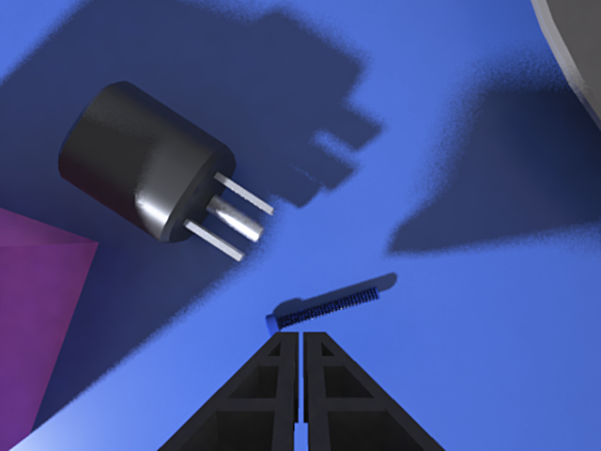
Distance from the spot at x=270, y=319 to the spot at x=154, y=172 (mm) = 51
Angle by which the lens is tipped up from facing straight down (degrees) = 1
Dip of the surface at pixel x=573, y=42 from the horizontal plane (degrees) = 29
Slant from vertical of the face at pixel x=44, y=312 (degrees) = 0
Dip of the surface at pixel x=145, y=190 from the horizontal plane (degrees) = 9
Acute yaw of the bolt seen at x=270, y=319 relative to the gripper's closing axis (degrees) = 17
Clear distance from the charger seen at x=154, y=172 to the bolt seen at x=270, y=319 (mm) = 21
